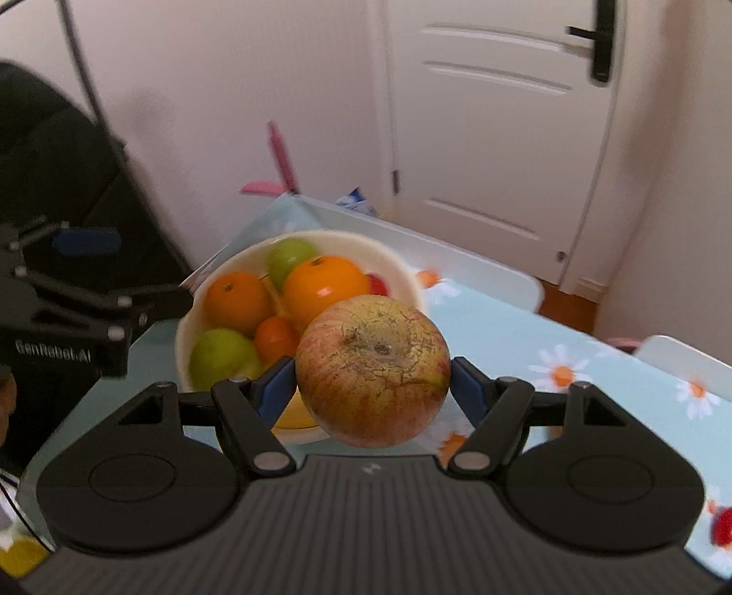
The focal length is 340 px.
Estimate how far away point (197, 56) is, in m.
0.553
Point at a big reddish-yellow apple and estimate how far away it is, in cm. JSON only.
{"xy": [372, 360], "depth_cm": 11.6}
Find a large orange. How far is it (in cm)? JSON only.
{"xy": [319, 282], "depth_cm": 22.4}
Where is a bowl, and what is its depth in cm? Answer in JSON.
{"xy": [372, 256], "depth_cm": 29.7}
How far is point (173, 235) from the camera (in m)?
0.705
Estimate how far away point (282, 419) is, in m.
0.219
